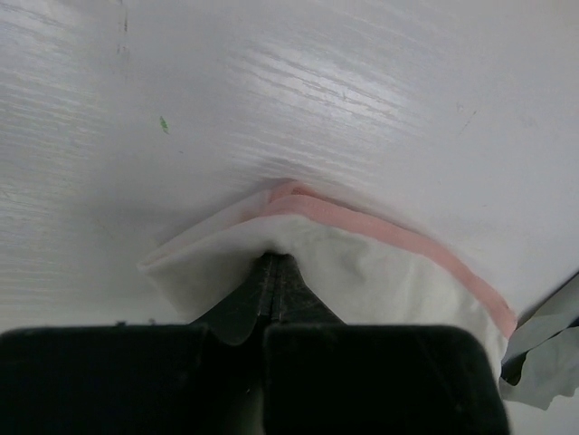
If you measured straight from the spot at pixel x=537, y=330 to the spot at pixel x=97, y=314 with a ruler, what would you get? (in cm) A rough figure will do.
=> Estimated: 28 cm.
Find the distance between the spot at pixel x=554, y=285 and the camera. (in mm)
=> 233 mm.
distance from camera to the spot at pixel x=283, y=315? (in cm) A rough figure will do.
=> Around 8 cm.
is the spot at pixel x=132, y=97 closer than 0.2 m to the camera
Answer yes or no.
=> yes
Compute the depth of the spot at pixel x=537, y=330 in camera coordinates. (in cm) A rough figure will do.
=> Approximately 25 cm.
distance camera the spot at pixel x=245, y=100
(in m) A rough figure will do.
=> Its depth is about 0.12 m.
